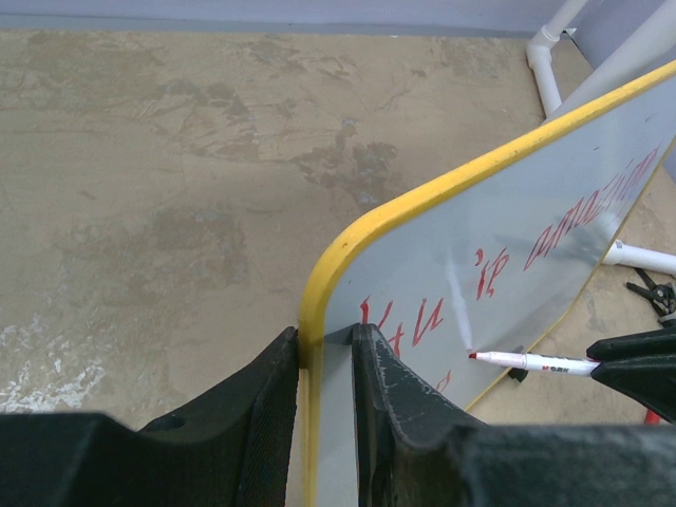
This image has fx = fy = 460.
Prompt: Need depth of the marker at <536, 364> from the camera. No need to be exact.
Response: 27 cm

Prompt: The surface at <659, 126> is how far from the camera? No need to be exact.
Response: 27 cm

Prompt: How much is the distance from the surface at <659, 126> to the marker at <536, 364>? No need to be exact.
Response: 17 cm

Prompt: What's the range from the camera to the surface at <292, 105>? No need to be exact.
Response: 50 cm

Prompt: How far back from the lens is the surface at <41, 85>? No need to be exact.
Response: 41 cm

